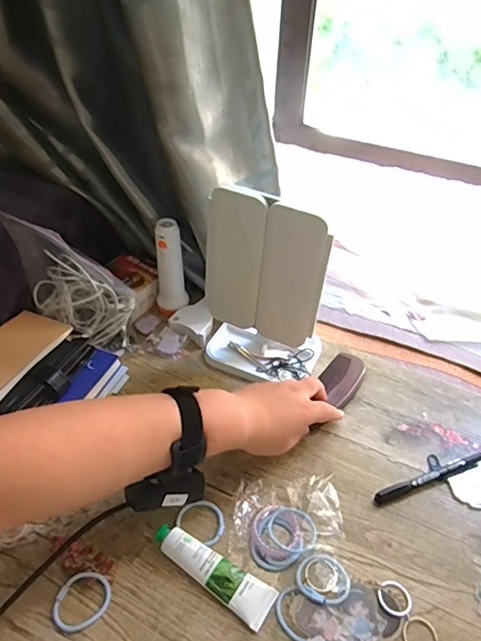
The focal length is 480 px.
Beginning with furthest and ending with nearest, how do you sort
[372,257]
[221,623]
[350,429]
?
[372,257] > [350,429] > [221,623]

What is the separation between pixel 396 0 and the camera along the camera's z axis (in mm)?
1049

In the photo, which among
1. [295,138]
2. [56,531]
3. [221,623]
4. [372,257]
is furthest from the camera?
[295,138]

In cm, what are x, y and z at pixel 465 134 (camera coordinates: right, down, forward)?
(55.7, -45.9, 118.8)

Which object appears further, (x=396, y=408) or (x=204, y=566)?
(x=396, y=408)

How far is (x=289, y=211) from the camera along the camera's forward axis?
0.487 metres

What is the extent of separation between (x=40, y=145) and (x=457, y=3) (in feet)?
3.103

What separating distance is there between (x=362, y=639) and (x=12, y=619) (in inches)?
11.80

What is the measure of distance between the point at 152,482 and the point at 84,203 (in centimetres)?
40.9

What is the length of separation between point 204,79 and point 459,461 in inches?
19.48

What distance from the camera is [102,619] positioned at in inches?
16.09

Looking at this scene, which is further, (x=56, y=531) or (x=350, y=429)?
(x=350, y=429)

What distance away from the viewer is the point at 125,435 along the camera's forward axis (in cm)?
37.4

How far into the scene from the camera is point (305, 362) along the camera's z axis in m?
0.637

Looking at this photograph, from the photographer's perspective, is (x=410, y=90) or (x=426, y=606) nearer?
(x=426, y=606)

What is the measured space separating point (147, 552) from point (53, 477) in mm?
172

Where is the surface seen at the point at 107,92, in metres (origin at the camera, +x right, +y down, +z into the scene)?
(-0.171, -0.293, 0.636)

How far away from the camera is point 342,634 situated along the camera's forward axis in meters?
0.398

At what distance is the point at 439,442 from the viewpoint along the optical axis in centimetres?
55.6

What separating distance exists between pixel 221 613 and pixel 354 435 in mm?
244

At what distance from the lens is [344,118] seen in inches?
48.72

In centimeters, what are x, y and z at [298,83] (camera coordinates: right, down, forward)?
(14.3, -58.2, 119.6)

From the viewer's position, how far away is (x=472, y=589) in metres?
0.433
